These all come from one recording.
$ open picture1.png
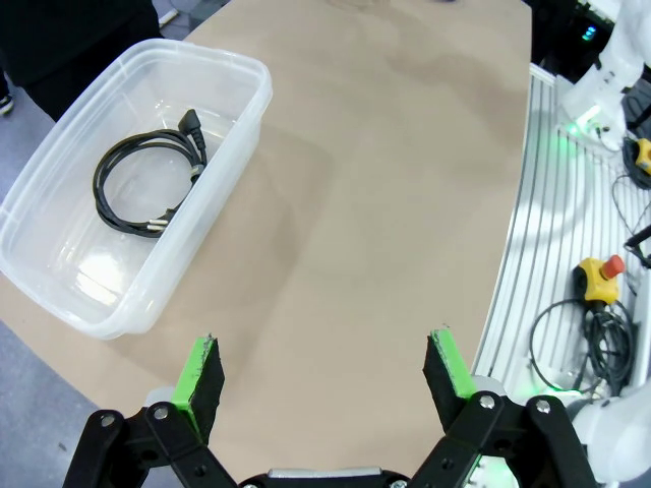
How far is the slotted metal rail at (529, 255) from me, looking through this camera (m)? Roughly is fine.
0.62

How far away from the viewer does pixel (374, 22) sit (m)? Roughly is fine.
0.60

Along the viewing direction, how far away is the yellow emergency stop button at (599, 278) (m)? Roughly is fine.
0.55

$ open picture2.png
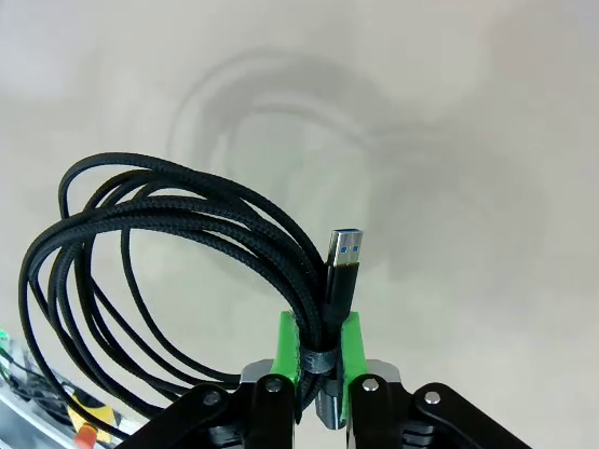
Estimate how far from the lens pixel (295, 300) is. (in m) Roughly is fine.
0.13

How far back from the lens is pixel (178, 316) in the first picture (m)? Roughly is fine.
0.38

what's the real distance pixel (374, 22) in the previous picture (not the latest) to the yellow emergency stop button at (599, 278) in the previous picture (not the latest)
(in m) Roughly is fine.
0.64

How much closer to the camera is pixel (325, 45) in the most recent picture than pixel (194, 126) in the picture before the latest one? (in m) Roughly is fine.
0.23

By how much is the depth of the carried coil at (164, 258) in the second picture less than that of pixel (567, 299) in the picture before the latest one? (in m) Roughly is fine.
0.34

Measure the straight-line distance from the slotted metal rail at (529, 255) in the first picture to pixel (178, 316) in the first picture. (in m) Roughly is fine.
0.60

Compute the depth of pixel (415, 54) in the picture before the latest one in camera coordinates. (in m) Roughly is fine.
0.57

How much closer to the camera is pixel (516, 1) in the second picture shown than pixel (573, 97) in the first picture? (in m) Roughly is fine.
0.59

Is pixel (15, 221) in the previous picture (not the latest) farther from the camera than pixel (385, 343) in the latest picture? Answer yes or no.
Yes

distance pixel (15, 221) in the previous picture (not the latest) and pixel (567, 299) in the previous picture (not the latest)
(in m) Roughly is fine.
0.86

